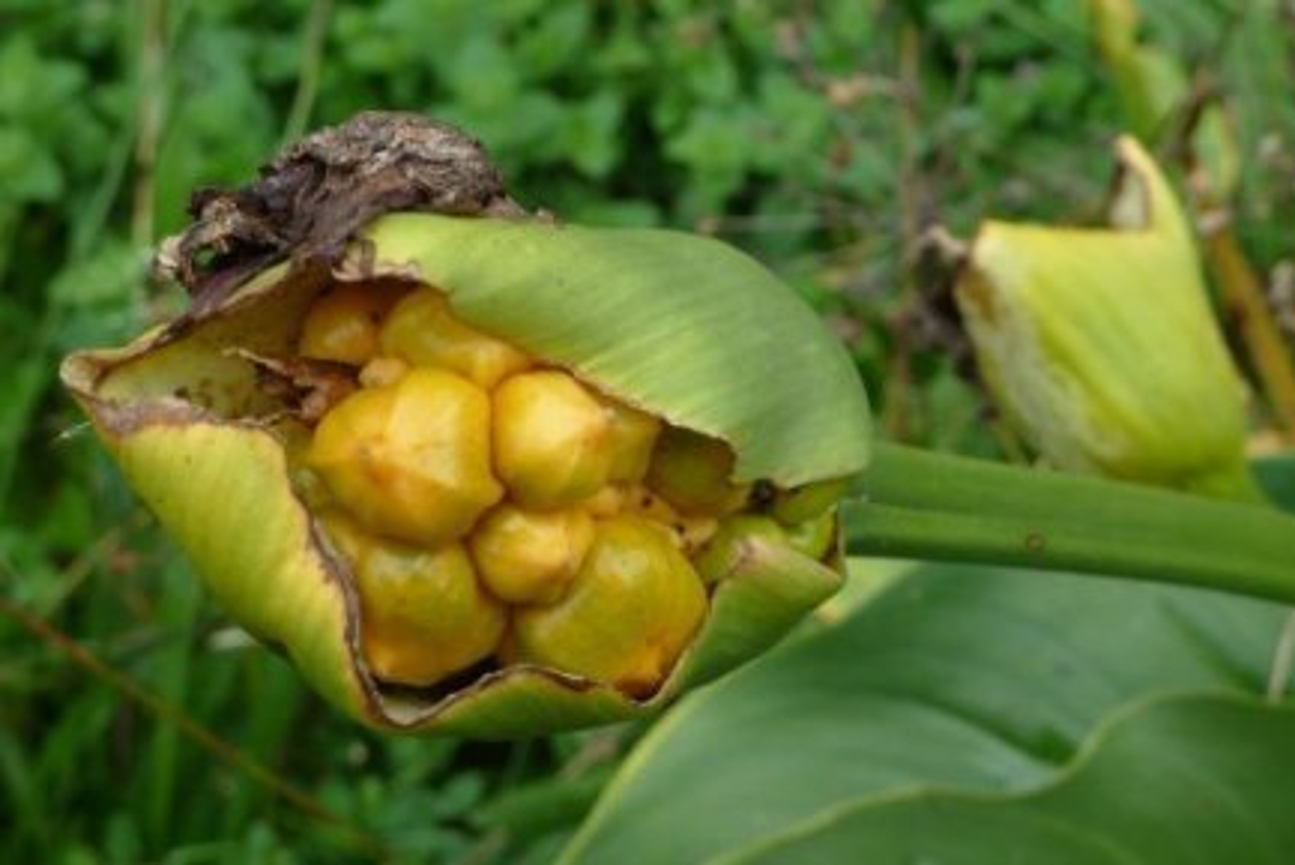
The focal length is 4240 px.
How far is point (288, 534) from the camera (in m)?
0.26
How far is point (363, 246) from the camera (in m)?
0.26
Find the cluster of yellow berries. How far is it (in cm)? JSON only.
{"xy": [515, 504], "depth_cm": 26.2}
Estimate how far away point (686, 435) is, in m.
0.27
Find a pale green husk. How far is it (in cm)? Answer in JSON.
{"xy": [554, 312], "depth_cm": 26.0}
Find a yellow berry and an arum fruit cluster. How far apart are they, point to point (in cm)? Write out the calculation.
Yellow berry: at (411, 456), depth ≈ 25.6 cm
Arum fruit cluster: at (483, 438), depth ≈ 26.0 cm
Gap in the image plane ≈ 0.4 cm
Depth gap = 26.0 - 25.6 = 0.4 cm
Straight-line distance = sqrt(gap in the image plane^2 + depth gap^2) = sqrt(0.4^2 + 0.4^2) = 0.6 cm
